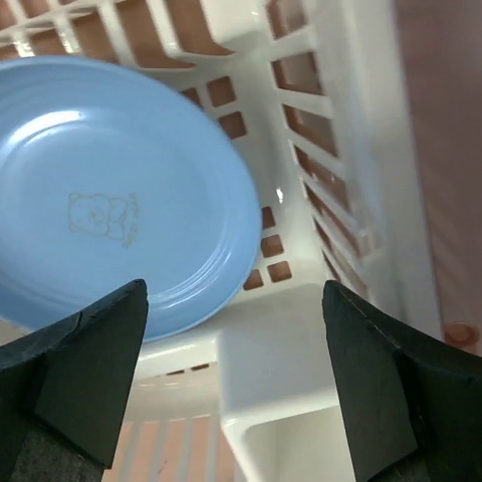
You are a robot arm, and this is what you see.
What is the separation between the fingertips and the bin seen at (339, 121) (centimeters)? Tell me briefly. The fingertips are 7.0 centimeters from the bin seen at (339, 121).
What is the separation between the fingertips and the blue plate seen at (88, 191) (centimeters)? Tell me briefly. The fingertips are 13.2 centimeters from the blue plate seen at (88, 191).
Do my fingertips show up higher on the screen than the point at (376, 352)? Yes.
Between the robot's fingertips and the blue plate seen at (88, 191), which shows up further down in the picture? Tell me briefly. In the picture, the robot's fingertips appear further down.
